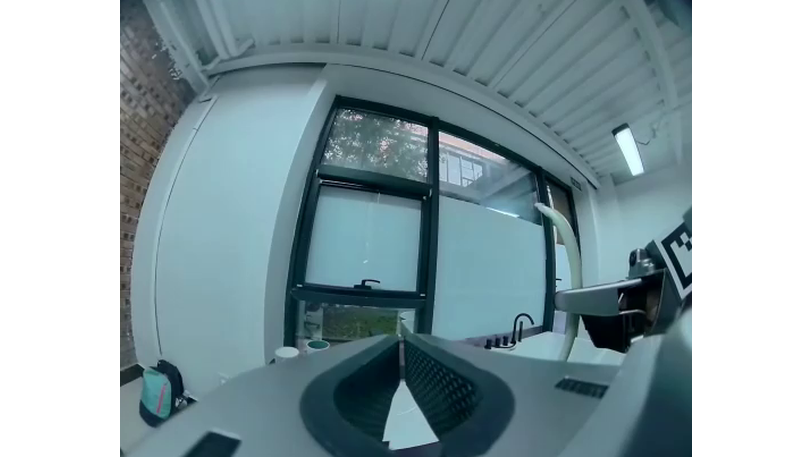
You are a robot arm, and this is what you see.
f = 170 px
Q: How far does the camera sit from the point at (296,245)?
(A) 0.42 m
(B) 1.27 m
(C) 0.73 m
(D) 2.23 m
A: (B)
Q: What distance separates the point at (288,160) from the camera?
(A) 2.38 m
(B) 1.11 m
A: (B)
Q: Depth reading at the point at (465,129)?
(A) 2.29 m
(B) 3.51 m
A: (A)
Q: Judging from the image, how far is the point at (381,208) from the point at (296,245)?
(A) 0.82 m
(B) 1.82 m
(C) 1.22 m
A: (A)
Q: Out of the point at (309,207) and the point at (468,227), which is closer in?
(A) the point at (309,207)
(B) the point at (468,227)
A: (A)
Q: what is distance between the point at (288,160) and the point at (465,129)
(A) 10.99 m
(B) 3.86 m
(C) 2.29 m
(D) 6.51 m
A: (C)
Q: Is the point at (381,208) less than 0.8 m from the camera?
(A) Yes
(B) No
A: (B)
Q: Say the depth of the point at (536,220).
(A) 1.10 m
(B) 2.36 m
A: (B)
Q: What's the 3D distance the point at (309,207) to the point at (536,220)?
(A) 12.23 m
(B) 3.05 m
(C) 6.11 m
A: (B)
